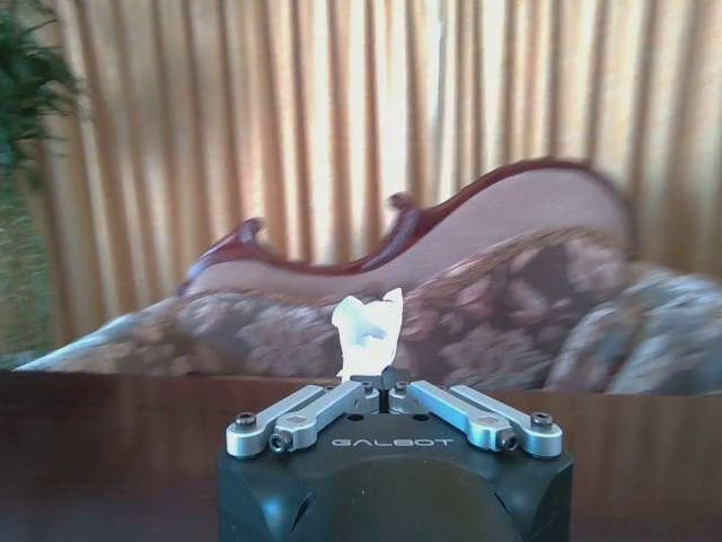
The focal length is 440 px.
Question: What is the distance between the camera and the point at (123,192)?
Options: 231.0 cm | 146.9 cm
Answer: 231.0 cm

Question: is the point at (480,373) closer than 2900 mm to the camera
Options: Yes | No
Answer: Yes

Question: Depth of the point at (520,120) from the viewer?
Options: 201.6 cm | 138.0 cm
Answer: 201.6 cm

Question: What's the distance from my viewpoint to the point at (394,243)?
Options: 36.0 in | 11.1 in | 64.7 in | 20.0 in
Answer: 64.7 in

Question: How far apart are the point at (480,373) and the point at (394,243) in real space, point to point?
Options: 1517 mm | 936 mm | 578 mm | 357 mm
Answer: 578 mm

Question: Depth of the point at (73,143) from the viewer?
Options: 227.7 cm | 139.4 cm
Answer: 227.7 cm

